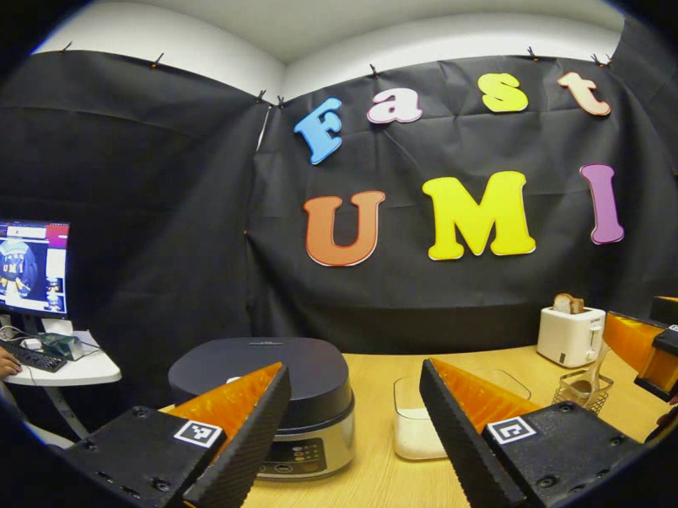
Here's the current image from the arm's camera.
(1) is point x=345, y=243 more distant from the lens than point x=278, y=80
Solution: No.
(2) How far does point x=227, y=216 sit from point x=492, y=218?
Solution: About 97.1 centimetres.
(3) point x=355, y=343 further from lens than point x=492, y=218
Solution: Yes.
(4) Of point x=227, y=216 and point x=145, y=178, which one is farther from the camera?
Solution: I'd go with point x=227, y=216.
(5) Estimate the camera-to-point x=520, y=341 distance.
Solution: The depth is 65.1 centimetres.
